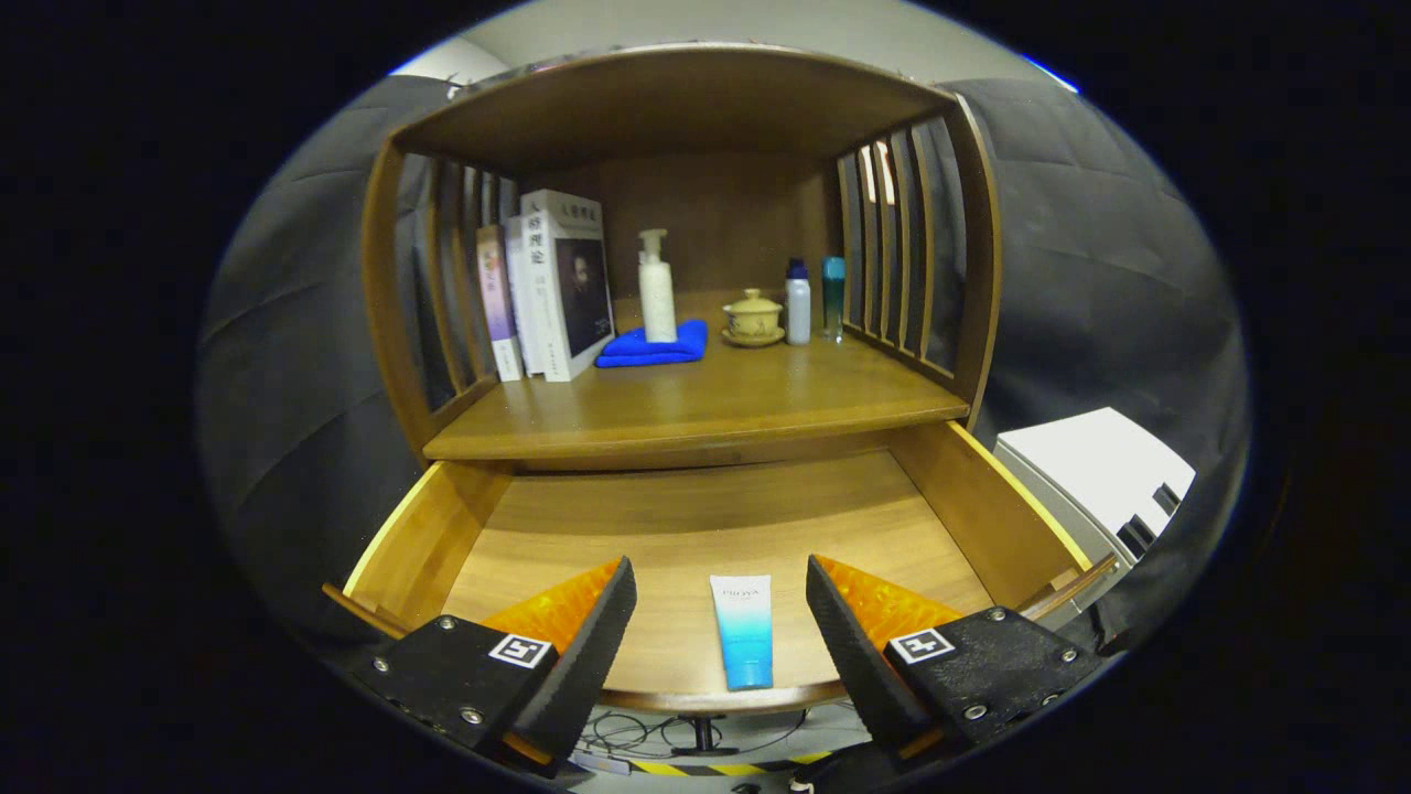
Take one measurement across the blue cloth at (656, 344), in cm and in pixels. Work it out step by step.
Actual size ≈ 13.8 cm
Opposite edges: (603, 350), (706, 339)
Apparent size = √((706 - 603)² + (350 - 339)²) = 104 px
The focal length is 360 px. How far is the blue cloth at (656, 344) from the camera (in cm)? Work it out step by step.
Depth = focal length · actual size / apparent size = 360 · 13.8 / 104 = 47.8 cm
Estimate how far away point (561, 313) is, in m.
0.379
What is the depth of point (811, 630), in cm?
21.9
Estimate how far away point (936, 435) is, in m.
0.312
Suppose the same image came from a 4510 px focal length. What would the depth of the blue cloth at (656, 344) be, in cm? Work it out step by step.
Depth = focal length · actual size / apparent size = 4510 · 13.8 / 104 = 598.4 cm
